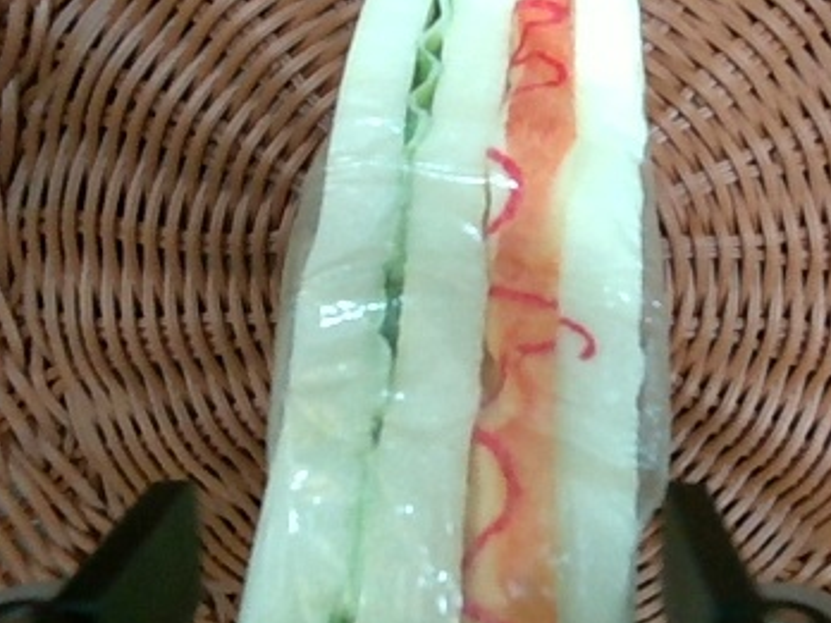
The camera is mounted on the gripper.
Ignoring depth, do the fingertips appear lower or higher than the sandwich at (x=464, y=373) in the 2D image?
lower
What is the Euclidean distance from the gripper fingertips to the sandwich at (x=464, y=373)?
2.0in
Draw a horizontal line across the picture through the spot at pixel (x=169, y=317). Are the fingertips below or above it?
below
